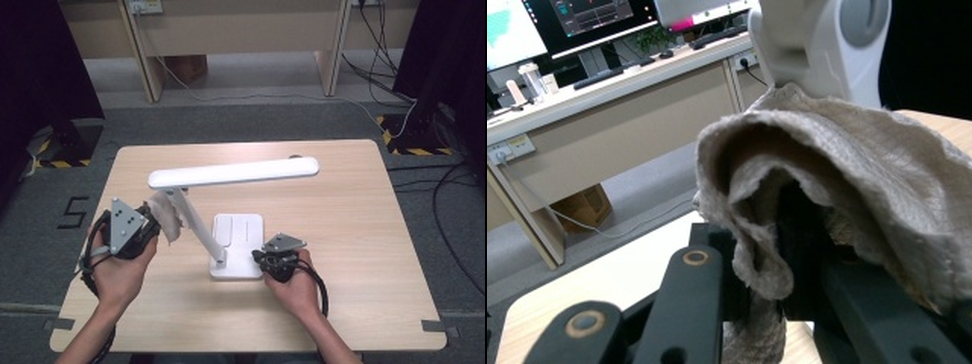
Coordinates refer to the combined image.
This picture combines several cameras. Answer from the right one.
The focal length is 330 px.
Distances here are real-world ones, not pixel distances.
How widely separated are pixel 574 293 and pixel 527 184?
4.098ft

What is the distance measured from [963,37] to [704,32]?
52.94 inches

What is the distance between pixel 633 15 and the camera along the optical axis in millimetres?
1790

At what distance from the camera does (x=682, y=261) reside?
7.1 centimetres

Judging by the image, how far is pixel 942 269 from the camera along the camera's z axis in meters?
0.064

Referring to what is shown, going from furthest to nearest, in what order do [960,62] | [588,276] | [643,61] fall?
[643,61] → [960,62] → [588,276]

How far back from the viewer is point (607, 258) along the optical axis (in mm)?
514

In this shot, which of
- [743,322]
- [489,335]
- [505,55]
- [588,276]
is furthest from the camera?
[505,55]

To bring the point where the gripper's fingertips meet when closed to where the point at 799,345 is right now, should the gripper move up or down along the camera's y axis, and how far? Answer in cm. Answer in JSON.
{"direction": "down", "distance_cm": 14.8}

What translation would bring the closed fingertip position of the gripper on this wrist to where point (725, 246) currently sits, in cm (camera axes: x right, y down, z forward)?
(-0.9, 0.8, -3.3)

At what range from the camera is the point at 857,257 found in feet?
0.238

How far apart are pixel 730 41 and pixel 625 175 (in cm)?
132.6

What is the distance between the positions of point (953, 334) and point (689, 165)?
2311 mm

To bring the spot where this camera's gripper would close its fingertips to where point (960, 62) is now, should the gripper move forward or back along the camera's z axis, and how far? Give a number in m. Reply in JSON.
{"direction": "forward", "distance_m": 1.006}

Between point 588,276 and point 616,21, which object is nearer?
point 588,276

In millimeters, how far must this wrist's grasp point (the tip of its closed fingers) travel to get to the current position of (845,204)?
48

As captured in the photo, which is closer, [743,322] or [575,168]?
[743,322]

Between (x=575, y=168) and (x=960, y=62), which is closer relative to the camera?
(x=960, y=62)

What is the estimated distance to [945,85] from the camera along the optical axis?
3.932 ft

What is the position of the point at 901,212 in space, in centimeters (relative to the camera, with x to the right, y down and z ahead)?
(3.4, 0.6, 6.4)

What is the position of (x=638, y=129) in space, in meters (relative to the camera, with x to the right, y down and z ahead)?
(-0.449, -0.256, 1.608)

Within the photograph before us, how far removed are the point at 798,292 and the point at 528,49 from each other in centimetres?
452.2

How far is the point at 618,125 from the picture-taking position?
1.558m

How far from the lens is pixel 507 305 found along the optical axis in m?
1.520

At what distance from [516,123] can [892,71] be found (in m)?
1.591

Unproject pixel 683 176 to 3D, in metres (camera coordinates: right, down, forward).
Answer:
(-0.313, -0.036, 2.230)

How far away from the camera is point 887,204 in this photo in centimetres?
6.4
